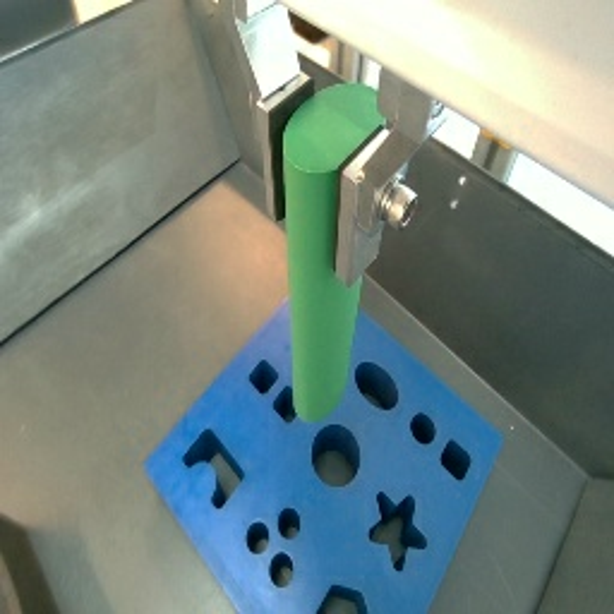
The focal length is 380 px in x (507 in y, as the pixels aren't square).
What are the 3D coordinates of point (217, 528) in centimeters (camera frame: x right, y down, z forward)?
(-6.8, 13.7, 30.6)

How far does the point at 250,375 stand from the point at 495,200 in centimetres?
27.0

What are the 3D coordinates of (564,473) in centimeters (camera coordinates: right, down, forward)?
(26.8, 12.7, 37.5)

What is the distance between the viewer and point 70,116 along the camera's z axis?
45.8 centimetres

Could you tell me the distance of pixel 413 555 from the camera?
29.6 centimetres

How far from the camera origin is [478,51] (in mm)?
63

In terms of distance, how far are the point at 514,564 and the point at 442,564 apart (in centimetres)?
9.8

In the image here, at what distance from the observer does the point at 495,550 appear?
34.4 centimetres

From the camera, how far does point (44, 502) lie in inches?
14.28

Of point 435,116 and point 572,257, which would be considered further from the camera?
point 572,257

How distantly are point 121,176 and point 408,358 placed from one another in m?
0.41

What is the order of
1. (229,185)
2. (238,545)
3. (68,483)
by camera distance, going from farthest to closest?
1. (229,185)
2. (68,483)
3. (238,545)

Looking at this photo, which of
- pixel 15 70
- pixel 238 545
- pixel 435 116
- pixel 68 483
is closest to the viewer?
pixel 435 116

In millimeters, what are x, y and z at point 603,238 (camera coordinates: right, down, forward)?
(291, -49, 356)

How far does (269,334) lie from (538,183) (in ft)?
1.01

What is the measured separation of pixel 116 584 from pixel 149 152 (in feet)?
1.30

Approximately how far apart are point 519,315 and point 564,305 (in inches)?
1.63

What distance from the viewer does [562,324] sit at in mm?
344

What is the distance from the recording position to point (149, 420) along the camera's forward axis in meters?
0.40

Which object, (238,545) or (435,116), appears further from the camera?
(238,545)

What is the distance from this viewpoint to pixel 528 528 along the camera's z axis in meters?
0.35

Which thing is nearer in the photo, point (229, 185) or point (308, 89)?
point (308, 89)

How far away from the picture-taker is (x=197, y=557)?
34.1cm
